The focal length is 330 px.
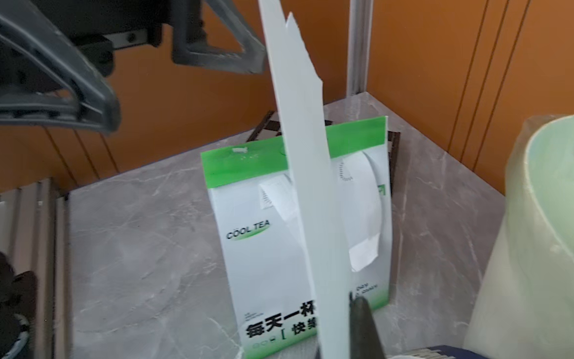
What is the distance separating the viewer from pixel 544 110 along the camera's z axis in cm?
48.4

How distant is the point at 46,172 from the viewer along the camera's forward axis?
2.436ft

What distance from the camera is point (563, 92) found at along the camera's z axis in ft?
1.466

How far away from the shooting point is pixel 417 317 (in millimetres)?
475

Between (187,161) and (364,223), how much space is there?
497 millimetres

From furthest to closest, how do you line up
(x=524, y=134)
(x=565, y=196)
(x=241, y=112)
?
(x=241, y=112) → (x=565, y=196) → (x=524, y=134)

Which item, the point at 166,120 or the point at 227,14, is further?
the point at 166,120

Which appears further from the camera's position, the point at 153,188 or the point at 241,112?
the point at 241,112

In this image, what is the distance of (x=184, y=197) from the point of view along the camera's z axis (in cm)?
68.1

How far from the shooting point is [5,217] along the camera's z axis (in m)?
0.686

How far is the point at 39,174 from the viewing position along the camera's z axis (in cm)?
73.9

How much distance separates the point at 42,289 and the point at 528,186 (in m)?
0.640

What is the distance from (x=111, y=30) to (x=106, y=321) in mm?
440

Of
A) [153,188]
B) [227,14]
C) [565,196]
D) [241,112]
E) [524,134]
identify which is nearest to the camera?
[227,14]

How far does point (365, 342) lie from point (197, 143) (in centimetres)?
80.1

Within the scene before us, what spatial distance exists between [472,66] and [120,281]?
0.692 m

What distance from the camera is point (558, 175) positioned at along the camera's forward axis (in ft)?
1.054

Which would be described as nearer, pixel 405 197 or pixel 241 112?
pixel 405 197

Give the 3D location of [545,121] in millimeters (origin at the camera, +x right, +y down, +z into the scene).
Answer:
(260, -52, 289)

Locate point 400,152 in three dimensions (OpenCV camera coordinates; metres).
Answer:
(0.259, -0.057, 0.719)

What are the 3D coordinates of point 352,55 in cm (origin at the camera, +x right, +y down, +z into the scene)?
(18.2, -32.2, 87.5)

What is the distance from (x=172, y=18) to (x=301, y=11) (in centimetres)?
61.4

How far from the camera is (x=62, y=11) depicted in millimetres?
175
